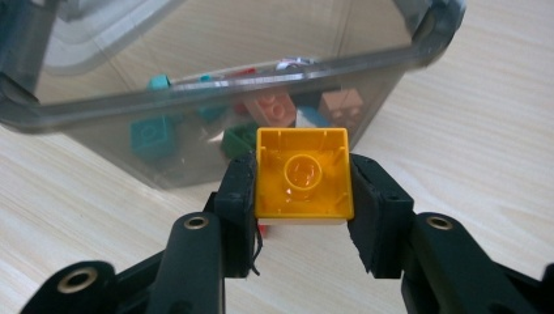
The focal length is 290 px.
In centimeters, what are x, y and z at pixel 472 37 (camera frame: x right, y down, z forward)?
(22.9, -14.0, 32.9)

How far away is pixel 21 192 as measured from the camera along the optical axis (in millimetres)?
246

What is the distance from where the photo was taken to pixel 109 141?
0.157 m

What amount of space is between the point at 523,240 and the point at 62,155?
0.398 m

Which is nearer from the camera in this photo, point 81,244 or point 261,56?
point 81,244

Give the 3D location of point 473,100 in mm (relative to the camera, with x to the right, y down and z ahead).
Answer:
(199, -57, 284)

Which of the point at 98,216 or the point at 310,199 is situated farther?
the point at 98,216

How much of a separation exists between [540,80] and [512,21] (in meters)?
0.096

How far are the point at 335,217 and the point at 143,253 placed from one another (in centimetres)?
18.7

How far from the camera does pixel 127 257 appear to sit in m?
0.218

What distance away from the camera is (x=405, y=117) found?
10.86 inches

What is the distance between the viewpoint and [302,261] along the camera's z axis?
21.4cm

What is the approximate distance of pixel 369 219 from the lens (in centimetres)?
7.7

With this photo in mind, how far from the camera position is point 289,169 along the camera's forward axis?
0.095m

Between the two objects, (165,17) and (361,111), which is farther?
(165,17)

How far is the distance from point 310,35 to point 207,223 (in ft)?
0.959

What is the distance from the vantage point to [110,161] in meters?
0.177

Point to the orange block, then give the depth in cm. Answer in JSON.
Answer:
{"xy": [301, 174], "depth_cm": 9.7}
